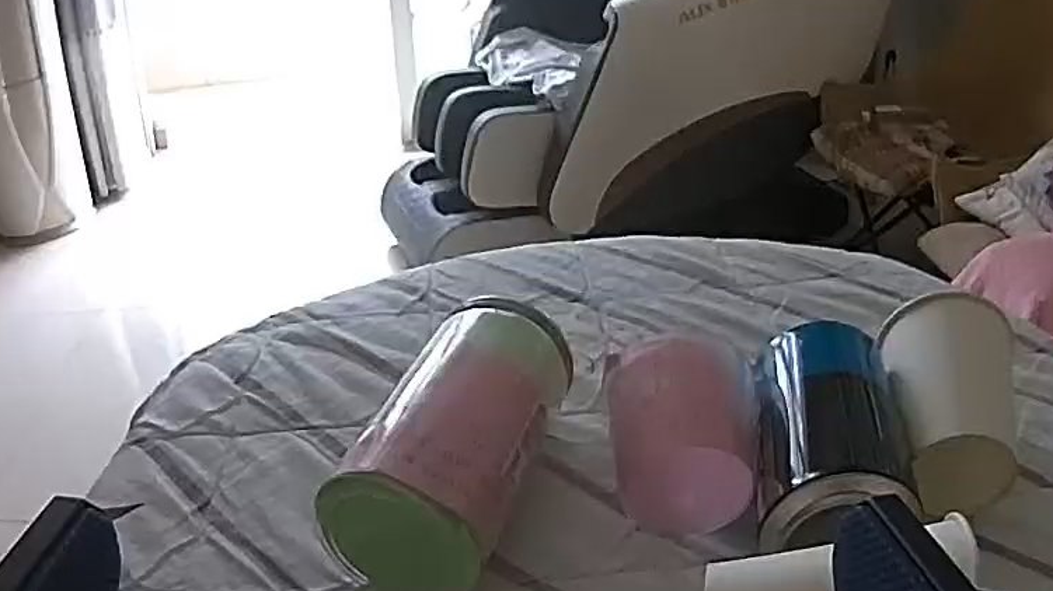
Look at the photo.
The pink cup: how wide? Roughly is fine. -> About 6 centimetres.
Please tell me how long the pink cup is. Roughly is fine. -> About 8 centimetres.
i need the depth for the pink cup
Roughly is fine. -> About 34 centimetres.
